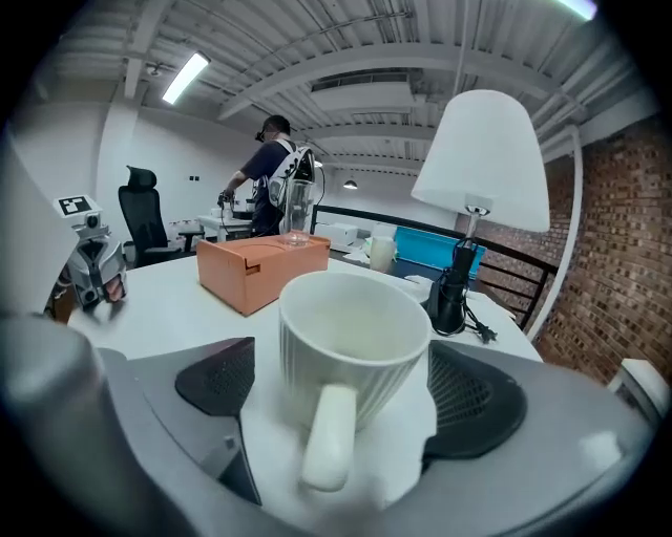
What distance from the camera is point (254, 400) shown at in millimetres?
97

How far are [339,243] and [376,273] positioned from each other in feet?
1.05

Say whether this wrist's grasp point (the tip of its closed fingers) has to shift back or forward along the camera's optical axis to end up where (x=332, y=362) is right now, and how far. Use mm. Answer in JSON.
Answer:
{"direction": "back", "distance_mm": 59}

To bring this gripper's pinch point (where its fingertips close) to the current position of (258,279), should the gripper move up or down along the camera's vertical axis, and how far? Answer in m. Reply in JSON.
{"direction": "up", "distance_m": 0.033}

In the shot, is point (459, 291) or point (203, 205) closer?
point (459, 291)

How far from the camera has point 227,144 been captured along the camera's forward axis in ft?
8.67

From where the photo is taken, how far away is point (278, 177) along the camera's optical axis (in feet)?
2.83

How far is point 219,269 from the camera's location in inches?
7.47

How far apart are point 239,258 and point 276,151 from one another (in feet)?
3.26

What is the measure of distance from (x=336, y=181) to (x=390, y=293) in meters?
6.33

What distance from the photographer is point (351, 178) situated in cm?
537.2

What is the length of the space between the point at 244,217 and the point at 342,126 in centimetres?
346.7

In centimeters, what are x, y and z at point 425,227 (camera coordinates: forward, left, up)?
(137.7, -83.6, 35.7)

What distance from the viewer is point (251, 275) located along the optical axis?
181 mm

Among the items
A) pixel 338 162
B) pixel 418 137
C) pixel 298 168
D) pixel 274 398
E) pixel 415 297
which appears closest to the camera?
pixel 274 398

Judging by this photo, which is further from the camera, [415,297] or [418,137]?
[418,137]

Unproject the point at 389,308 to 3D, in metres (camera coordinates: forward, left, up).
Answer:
(0.096, -0.032, -0.028)

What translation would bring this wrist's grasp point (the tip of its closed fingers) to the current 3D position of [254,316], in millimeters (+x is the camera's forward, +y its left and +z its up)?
(89, 106, -18)

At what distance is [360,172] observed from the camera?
5192 mm

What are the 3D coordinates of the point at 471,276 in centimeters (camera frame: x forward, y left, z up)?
(56.8, -58.2, -5.2)

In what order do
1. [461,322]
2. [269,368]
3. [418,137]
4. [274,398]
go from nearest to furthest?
[274,398] → [269,368] → [461,322] → [418,137]

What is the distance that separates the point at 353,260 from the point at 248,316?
0.41 meters

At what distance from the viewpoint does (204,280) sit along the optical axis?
0.22 meters

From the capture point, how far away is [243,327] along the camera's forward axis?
171mm

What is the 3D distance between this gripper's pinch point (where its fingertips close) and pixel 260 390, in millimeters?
81

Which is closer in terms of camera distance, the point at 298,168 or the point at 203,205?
the point at 298,168

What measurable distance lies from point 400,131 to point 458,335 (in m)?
3.83
